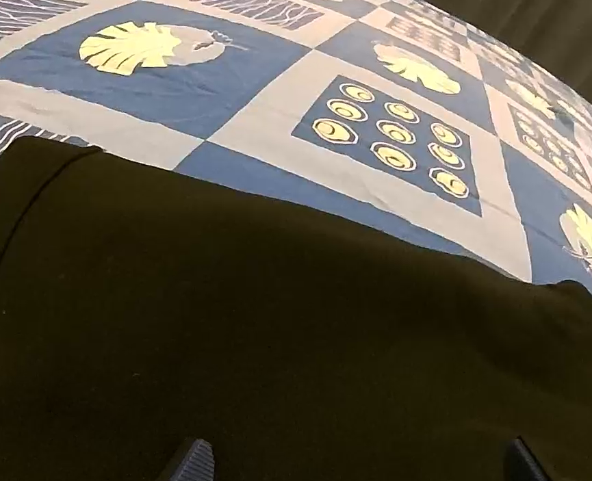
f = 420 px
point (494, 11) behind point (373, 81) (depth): 185.6cm
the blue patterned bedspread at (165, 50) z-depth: 32.9cm
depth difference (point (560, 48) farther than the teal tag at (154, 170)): teal tag not found
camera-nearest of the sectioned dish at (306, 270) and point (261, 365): not found
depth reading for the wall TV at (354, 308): not in frame
